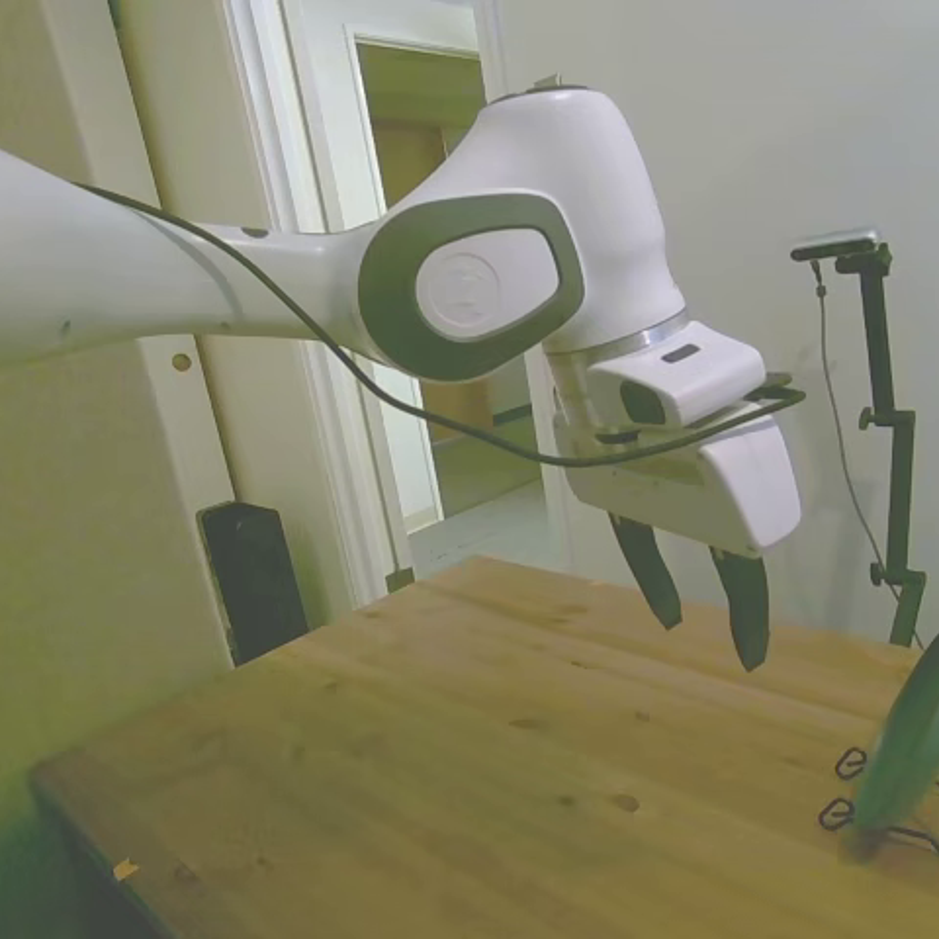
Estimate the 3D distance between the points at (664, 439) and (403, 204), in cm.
17.6
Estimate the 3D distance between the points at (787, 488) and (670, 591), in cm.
17.2
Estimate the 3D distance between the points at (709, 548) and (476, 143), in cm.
25.5
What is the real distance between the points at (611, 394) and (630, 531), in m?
0.140
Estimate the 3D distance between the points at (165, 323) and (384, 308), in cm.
14.4
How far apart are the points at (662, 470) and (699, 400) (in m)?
0.073
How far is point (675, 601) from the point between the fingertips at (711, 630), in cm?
4.1
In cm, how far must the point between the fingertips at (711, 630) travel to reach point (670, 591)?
4.4
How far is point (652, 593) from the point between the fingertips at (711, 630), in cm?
4.9
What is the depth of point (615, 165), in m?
0.394
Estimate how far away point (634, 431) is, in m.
0.444
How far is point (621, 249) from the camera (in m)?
0.401
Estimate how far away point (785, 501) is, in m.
0.403
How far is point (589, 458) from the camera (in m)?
0.517
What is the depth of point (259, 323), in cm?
44.6
